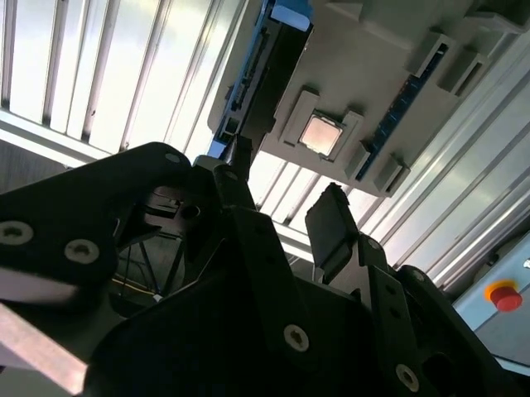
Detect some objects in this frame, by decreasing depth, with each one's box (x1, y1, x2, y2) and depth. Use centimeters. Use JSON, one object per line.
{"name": "red emergency stop button", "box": [490, 286, 523, 312], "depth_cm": 37.3}
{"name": "black and blue plastic part", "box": [208, 0, 312, 158], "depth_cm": 13.4}

